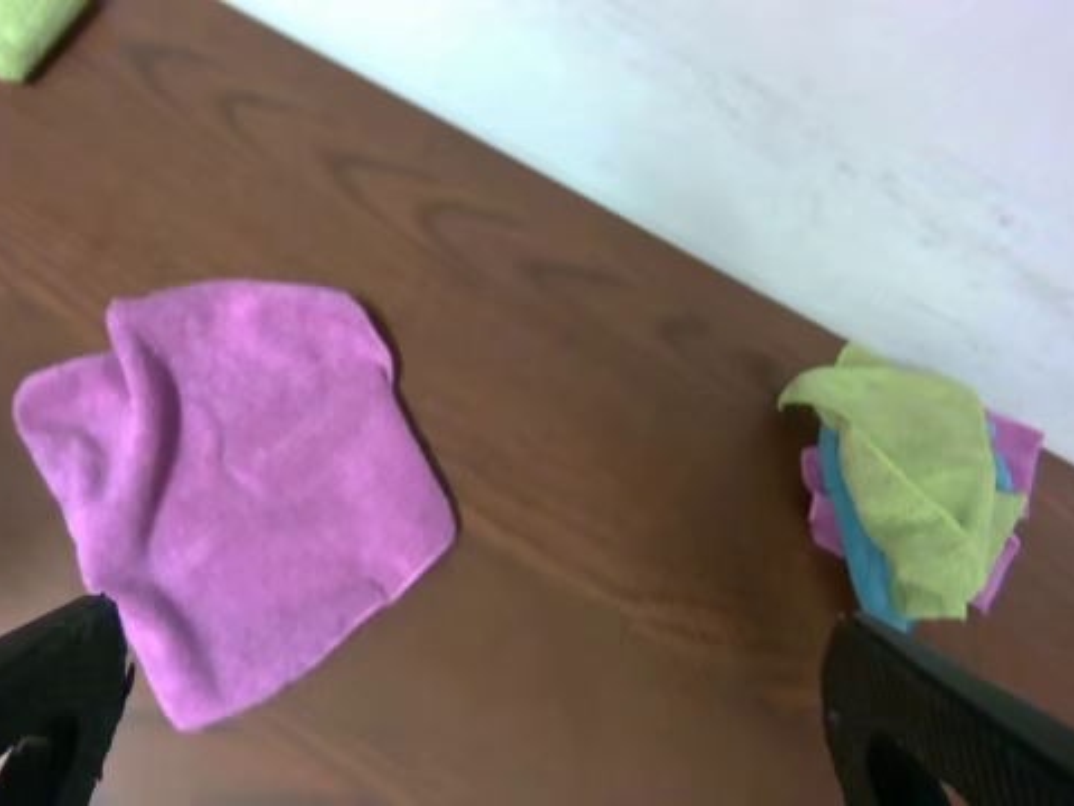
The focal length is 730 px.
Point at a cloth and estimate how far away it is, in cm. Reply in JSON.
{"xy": [245, 484], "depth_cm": 51.4}
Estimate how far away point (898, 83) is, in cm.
52.8
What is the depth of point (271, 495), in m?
0.52
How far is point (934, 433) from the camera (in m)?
0.59
